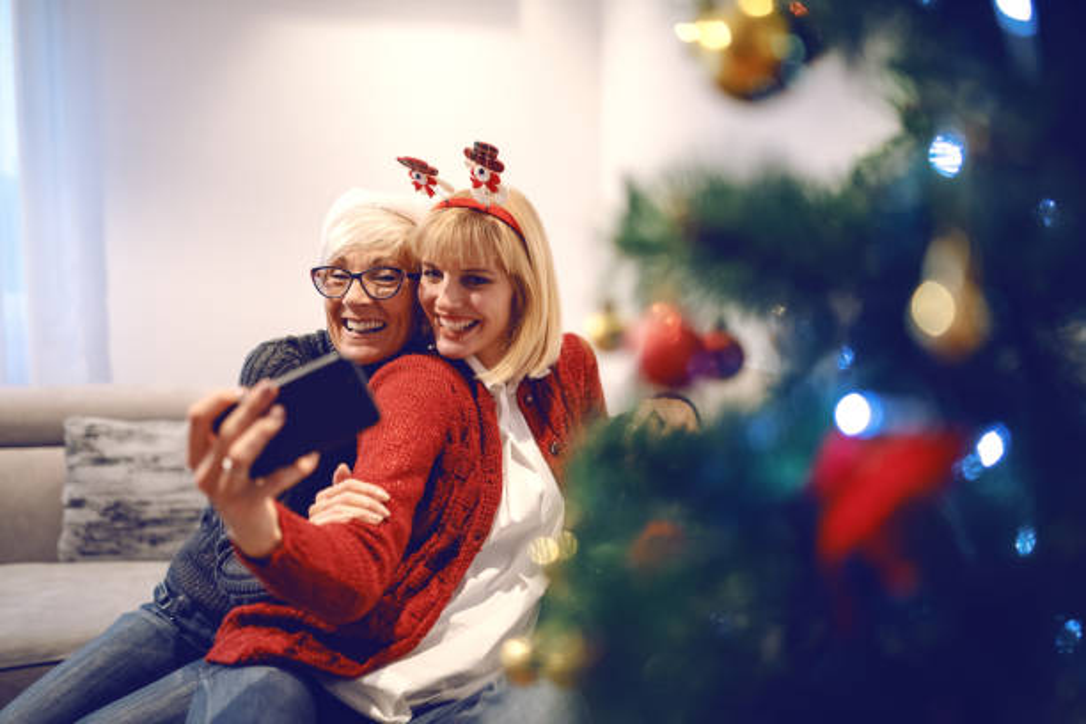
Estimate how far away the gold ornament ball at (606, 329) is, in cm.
51.5
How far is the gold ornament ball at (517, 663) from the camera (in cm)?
52.0
